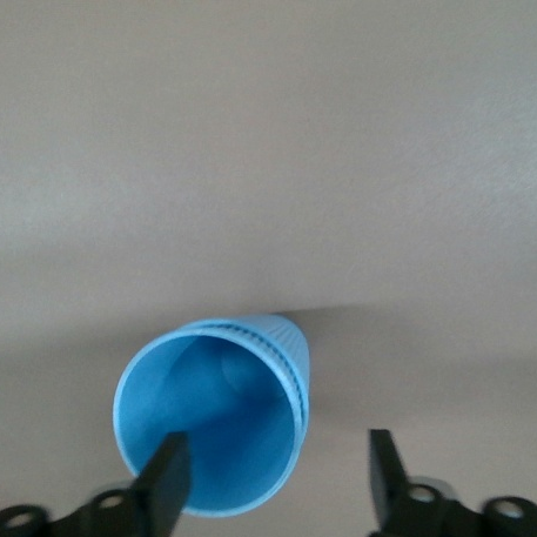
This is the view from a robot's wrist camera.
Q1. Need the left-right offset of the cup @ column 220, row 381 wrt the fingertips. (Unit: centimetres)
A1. Left by 4.4 centimetres

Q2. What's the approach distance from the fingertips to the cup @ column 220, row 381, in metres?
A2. 0.123 metres

